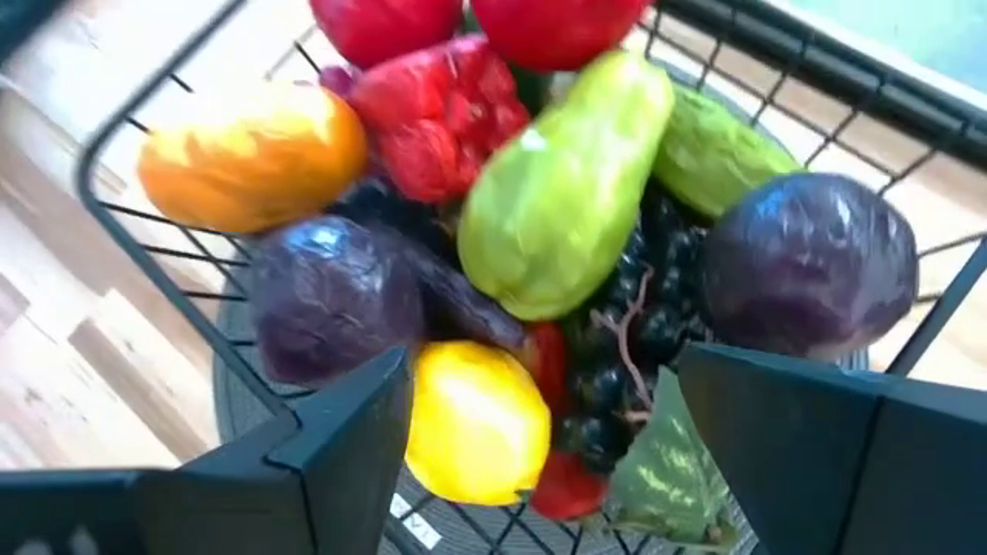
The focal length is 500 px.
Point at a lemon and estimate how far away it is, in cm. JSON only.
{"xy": [469, 424], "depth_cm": 16.6}
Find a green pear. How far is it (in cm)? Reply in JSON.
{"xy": [563, 195], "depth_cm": 15.9}
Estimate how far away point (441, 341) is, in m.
0.19
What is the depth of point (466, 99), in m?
0.20
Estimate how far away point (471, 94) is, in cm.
19.7
